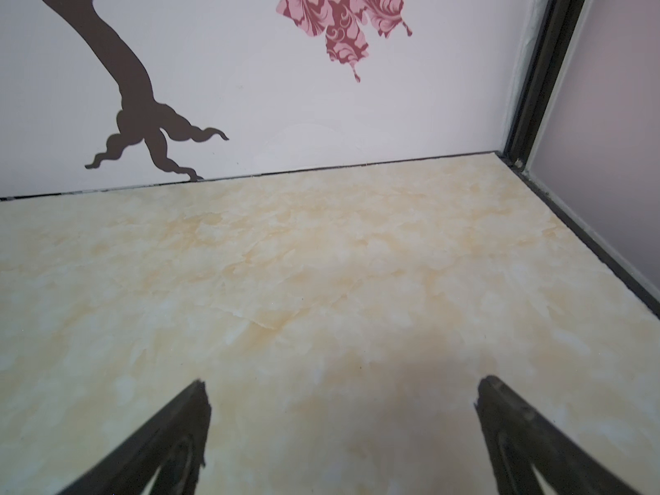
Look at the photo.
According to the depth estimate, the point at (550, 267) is 26.1 centimetres from the camera.
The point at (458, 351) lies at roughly 21.6 centimetres from the camera.
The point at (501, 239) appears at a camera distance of 29.4 centimetres.
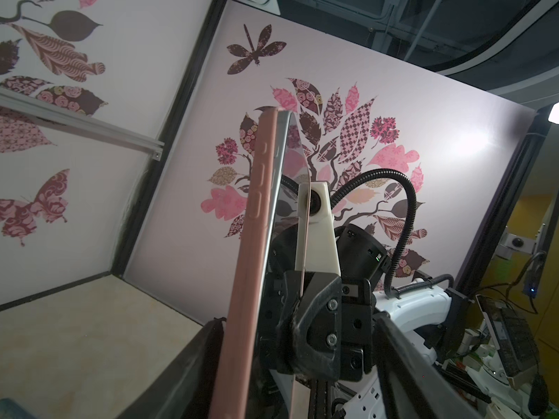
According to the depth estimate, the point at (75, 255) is 72.6 centimetres from the camera.
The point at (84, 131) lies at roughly 60.6 centimetres from the camera.
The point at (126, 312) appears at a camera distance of 68.3 centimetres.
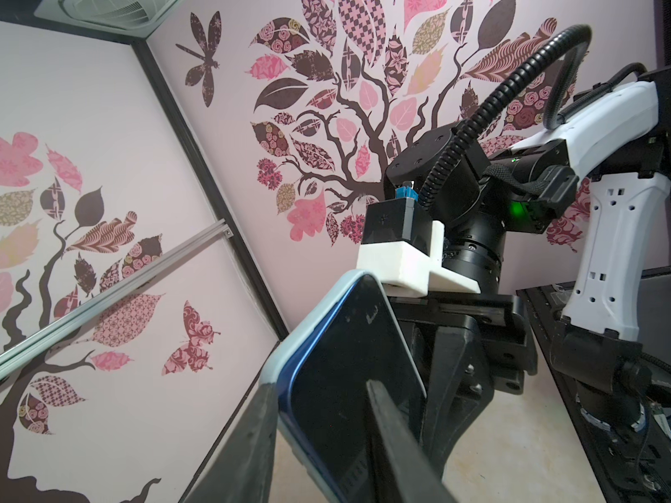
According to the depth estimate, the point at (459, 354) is 17.4 centimetres from the camera.
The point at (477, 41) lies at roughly 54.9 centimetres from the camera.
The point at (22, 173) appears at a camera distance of 47.6 centimetres.
